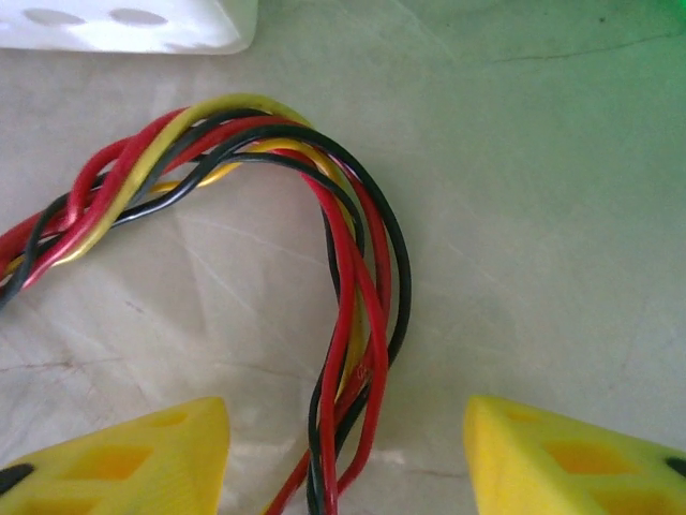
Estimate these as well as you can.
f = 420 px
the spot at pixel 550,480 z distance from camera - 0.059 meters
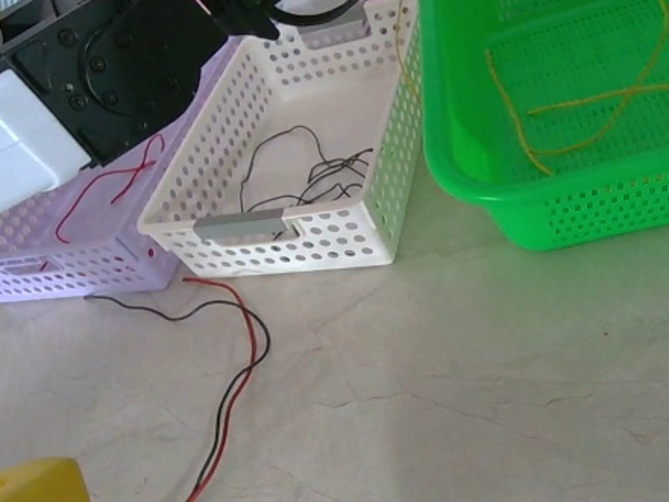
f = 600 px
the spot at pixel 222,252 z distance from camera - 0.498 meters
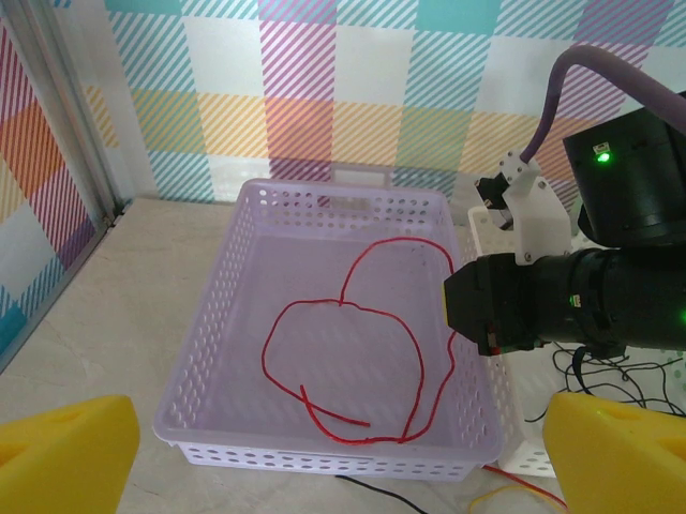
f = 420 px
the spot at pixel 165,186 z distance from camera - 0.630 meters
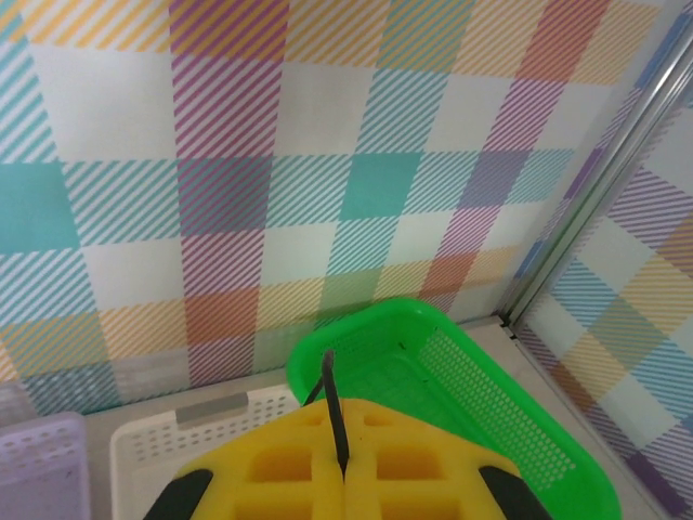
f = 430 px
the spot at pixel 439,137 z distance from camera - 0.473 meters
